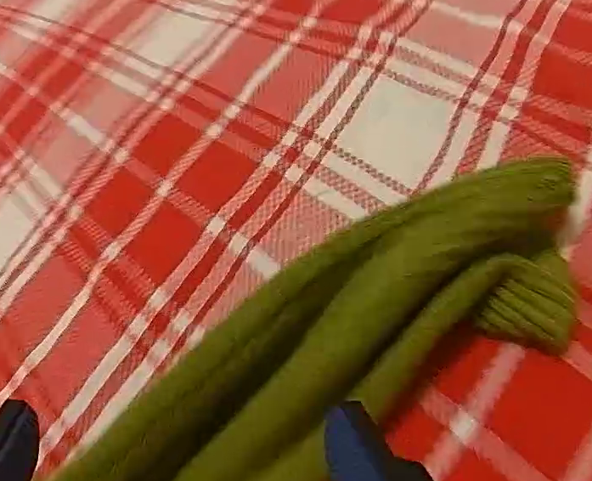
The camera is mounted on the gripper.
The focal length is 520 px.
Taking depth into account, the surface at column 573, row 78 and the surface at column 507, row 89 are 3.0 cm apart.
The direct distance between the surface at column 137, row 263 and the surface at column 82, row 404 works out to 6.4 cm.
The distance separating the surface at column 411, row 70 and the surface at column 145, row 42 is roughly 17.0 cm.
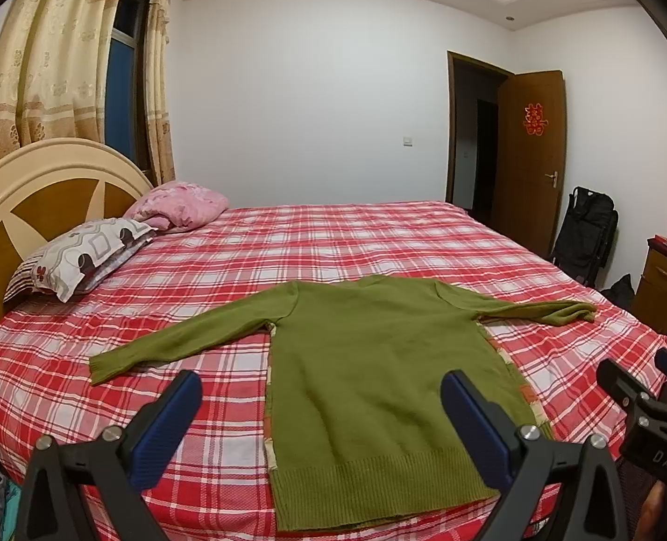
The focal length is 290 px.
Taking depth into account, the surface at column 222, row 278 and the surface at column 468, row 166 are 439.5 cm apart.
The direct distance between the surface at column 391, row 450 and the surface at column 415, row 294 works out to 38.4 cm.
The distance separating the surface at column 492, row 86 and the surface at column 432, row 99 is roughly 139.6 cm.
